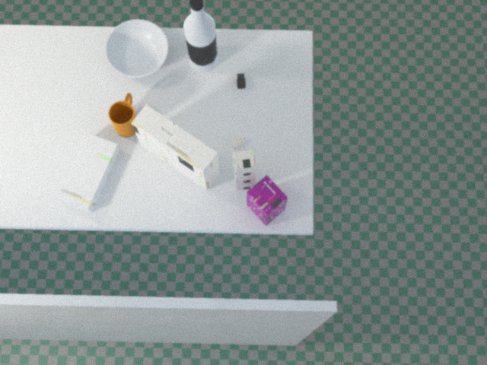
Prompt: what depth is the box at x=176, y=147 at
Measure in metres. Format: JSON
Response: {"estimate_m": 1.71}

Prompt: Along the viewing direction, how far away is the bowl at x=136, y=48, in metres? Format: JSON
Response: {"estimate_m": 1.95}

Prompt: How far are the box at x=176, y=147 and the mug at x=122, y=115 from each other, in metres? Format: JSON
Response: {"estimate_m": 0.26}

Prompt: depth from camera for the point at x=59, y=197
Measure in metres. Format: JSON
Response: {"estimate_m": 1.80}

